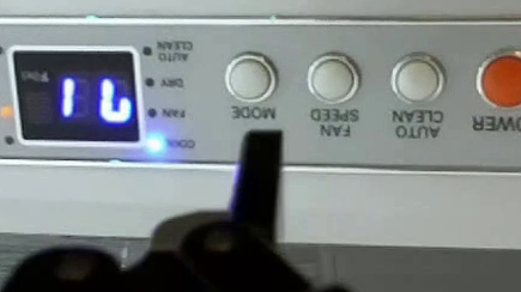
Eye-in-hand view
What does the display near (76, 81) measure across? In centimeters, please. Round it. 4 centimeters
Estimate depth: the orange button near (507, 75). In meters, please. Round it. 0.26 meters
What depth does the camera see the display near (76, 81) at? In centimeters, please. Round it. 28 centimeters
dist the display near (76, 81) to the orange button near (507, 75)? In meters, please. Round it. 0.13 meters
